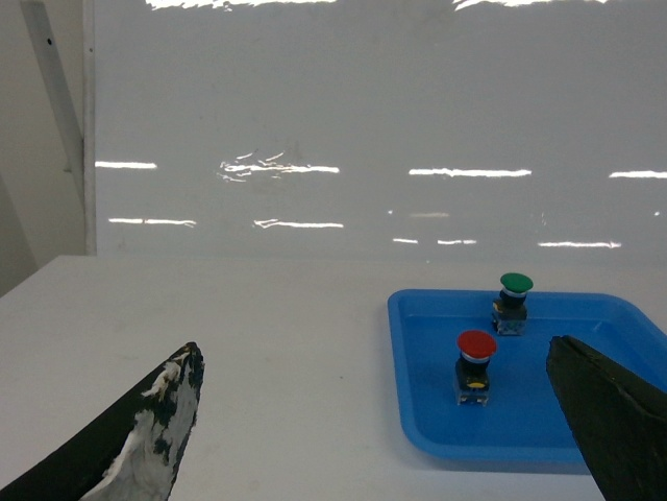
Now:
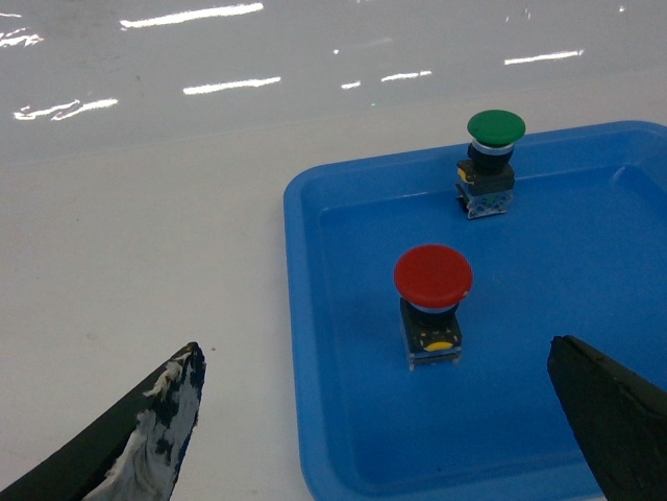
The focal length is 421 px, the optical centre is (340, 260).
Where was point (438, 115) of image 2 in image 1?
[482, 272]
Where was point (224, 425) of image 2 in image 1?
[349, 415]
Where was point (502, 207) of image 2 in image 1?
[519, 331]
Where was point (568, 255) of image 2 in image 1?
hidden
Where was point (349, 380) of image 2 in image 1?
[422, 404]
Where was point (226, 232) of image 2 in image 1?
[345, 318]
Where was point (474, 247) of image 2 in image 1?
[500, 350]
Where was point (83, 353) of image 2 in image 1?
[263, 367]
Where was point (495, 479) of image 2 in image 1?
[502, 446]
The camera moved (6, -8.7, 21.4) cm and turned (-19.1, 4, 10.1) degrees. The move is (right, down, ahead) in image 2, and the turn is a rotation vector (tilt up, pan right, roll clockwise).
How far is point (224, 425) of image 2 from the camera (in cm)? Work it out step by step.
Match in image 1: (349, 415)
Lens distortion: small
With the camera's turn undone = (349, 415) rotated by (19.1, -4, -10.1) degrees = (333, 268)
Parallax in y = 268 - 425 = -157 px
Pixels from centre = 268 - 260 = 8 px
Depth = (focal length * move down - pixels from centre * move ahead) / parallax = (421 * (-8.7) - 8 * 21.4) / (-157) = (-3662.7 - 171.2) / (-157) = -3833.9 / (-157) = 24.4 cm
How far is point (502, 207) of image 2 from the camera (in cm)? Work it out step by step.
Match in image 1: (519, 331)
Lens distortion: small
With the camera's turn undone = (519, 331) rotated by (19.1, -4, -10.1) degrees = (484, 160)
Parallax in y = 160 - 207 = -47 px
Pixels from centre = 160 - 260 = -100 px
Depth = (focal length * move down - pixels from centre * move ahead) / parallax = (421 * (-8.7) - (-100) * 21.4) / (-47) = (-3662.7 - (-2140)) / (-47) = -1522.7 / (-47) = 32.4 cm
